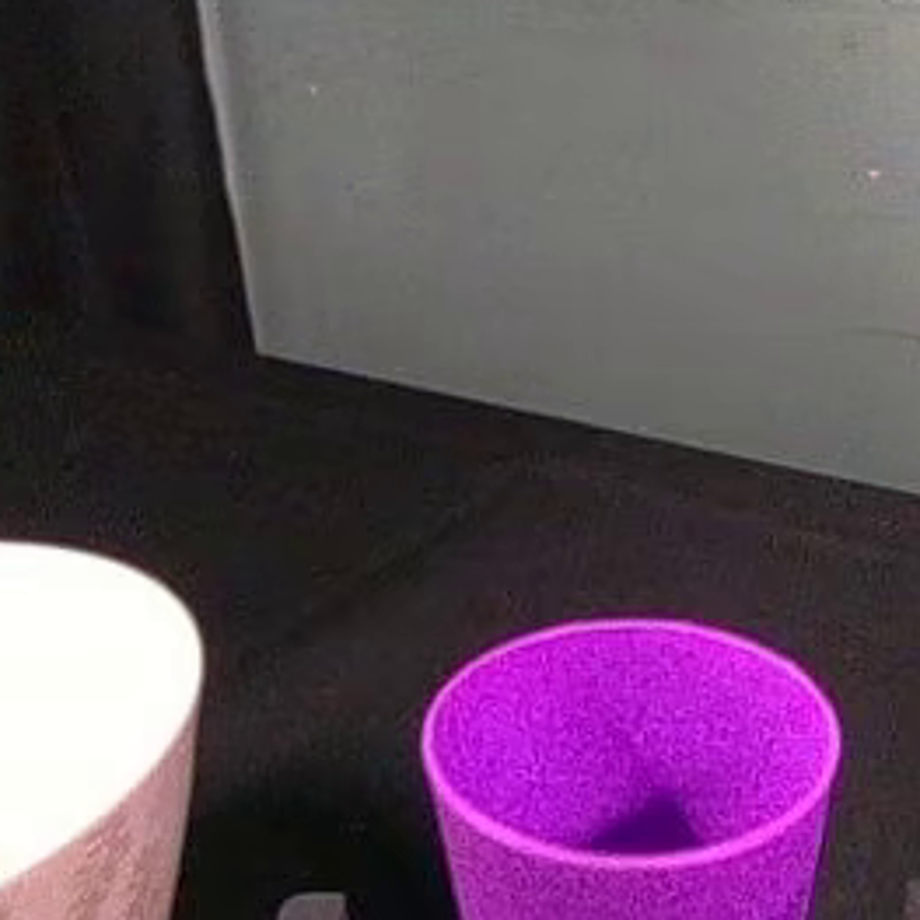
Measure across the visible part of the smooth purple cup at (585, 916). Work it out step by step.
Real size ≈ 5.1 cm
Endpoints: (460, 916), (802, 916)
Apparent size = 802 − 460 = 342 px
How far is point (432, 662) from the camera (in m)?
0.391
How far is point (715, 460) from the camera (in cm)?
49.7
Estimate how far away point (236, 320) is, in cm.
103.7
